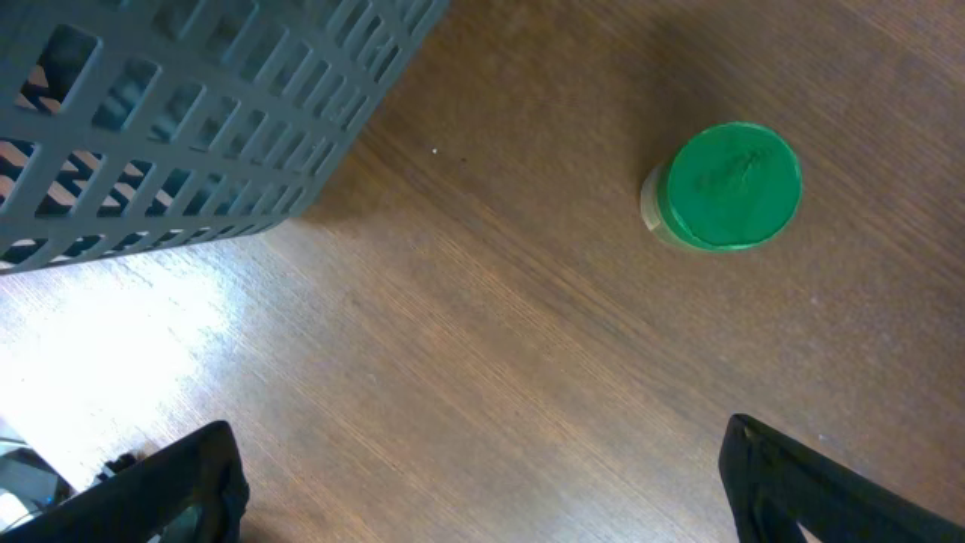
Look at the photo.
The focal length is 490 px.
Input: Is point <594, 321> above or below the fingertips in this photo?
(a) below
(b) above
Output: b
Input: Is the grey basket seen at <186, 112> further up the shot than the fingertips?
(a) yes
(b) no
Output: a
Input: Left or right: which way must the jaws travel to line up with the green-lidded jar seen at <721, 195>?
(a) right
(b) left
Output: a
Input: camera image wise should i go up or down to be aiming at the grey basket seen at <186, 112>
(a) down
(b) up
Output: b
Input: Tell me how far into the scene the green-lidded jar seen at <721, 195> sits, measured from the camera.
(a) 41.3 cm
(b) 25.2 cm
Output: b
